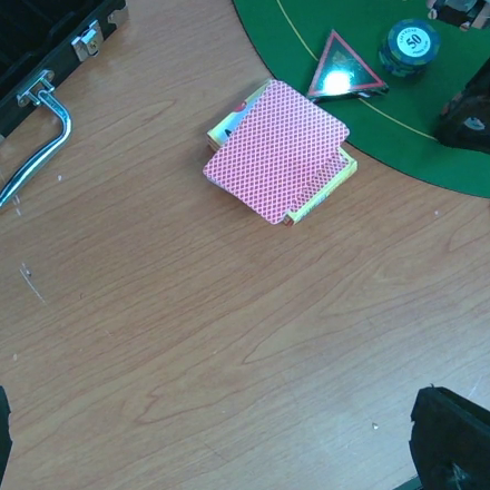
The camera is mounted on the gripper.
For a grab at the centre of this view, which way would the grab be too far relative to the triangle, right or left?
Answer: left
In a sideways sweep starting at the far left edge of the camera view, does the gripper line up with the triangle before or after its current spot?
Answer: after
